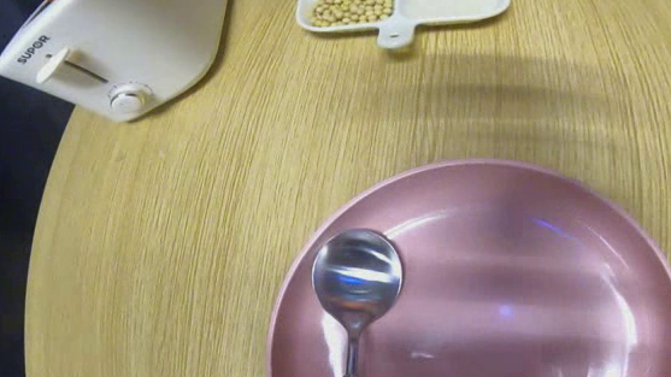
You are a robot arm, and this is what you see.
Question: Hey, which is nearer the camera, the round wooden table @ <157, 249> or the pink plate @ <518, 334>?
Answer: The pink plate

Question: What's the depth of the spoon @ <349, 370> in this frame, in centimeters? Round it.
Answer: 18 cm

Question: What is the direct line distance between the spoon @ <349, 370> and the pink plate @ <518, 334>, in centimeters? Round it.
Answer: 9 cm

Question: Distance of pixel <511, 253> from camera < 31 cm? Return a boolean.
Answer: True

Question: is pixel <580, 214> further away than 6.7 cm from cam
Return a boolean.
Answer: True

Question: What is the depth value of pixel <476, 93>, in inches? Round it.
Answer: 9 in

